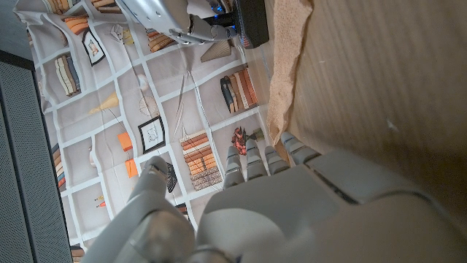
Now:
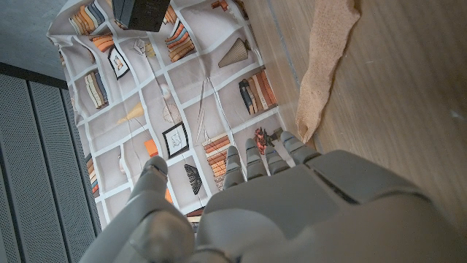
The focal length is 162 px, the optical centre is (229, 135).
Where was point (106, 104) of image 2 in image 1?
[78, 91]
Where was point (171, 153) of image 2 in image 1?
[147, 147]
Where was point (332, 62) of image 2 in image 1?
[292, 61]
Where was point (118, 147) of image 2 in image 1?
[89, 138]
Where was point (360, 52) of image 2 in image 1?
[314, 50]
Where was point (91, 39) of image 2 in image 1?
[63, 19]
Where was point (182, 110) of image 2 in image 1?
[159, 104]
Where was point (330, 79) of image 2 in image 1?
[291, 80]
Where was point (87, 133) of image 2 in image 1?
[55, 121]
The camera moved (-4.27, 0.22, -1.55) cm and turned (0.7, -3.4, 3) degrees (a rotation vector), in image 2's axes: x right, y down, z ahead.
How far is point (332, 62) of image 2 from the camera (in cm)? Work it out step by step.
Match in image 1: (292, 61)
Lens distortion: small, but non-square pixels can throw off triangulation
Depth by eye ≈ 18.0 cm
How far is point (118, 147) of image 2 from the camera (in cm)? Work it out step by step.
Match in image 1: (89, 138)
Lens distortion: small
Without the rotation = (89, 138) rotated by (-0.7, 3.4, -3) degrees = (105, 147)
Shift in x = 105 − 118 = -13 px
Pixels from centre = 105 − 229 = -124 px
Depth = (focal length × move right − pixels from centre × move ahead) / shift = (162 × (-4.27) − (-124) × (-1.55)) / (-13) = (-691.74 − 192.2) / (-13) = -883.94 / (-13) = 68.0 cm
